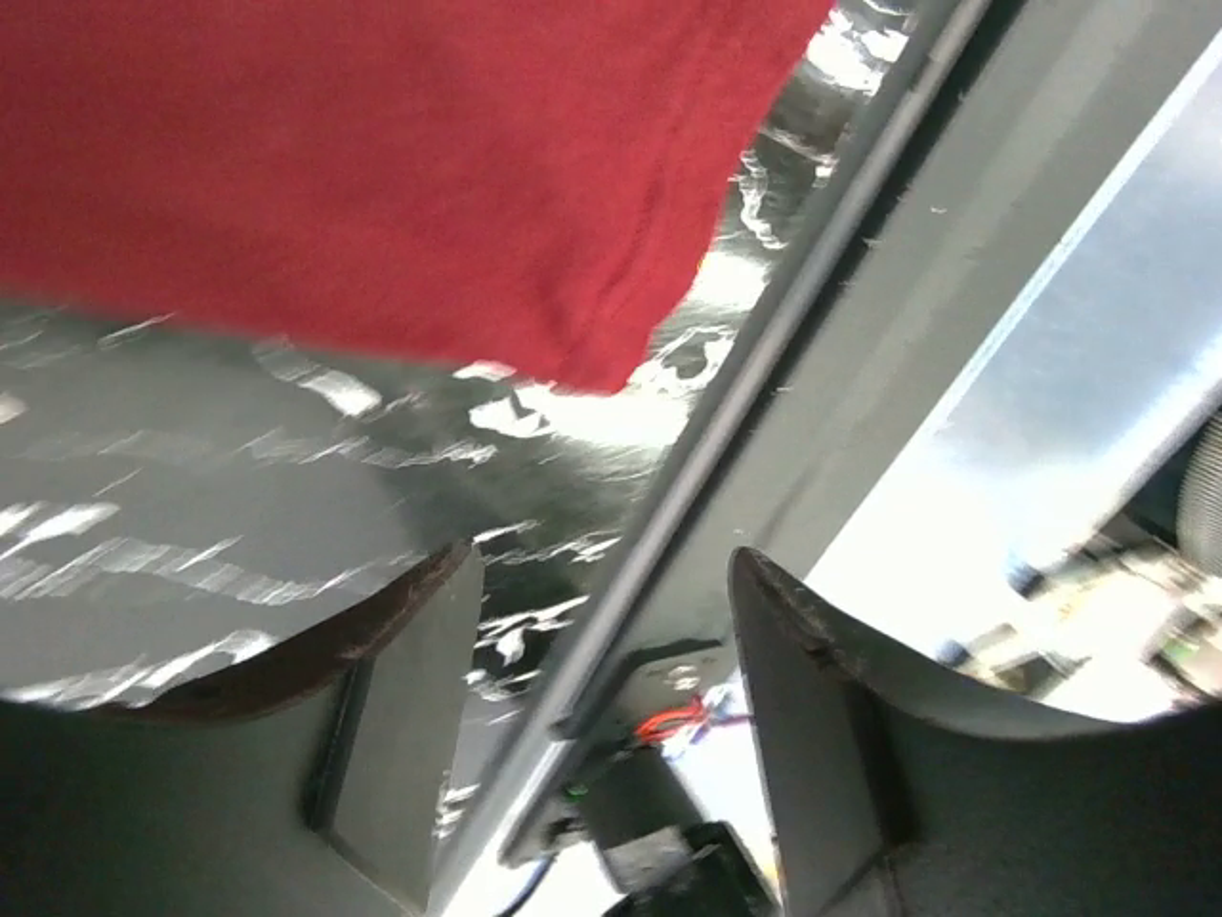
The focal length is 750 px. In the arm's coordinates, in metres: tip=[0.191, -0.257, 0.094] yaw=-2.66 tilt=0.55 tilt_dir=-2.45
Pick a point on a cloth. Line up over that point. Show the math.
Cloth: pixel (382, 172)
Going straight down, the gripper lands at: (448, 353)
Gap right in the image ≈ -0.012 m
Gap up in the image ≈ 0.057 m
Image right, in the arm's axes = (cos(yaw), sin(yaw)) = (cos(-2.66), sin(-2.66)) = (-0.886, -0.463)
Image up, in the arm's axes = (-sin(yaw), cos(yaw)) = (0.463, -0.886)
Move = gap right × image right + gap up × image up = -0.012 × (-0.886, -0.463) + 0.057 × (0.463, -0.886) = (0.037, -0.045) m
New position = tip + move = (0.191, -0.257) + (0.037, -0.045) = (0.228, -0.302) m
Distance to move = √(0.037² + (-0.045)²) = 0.058 m
Lined up before moving (within 0.02 m)? 0.058 ≥ 0.02, so no
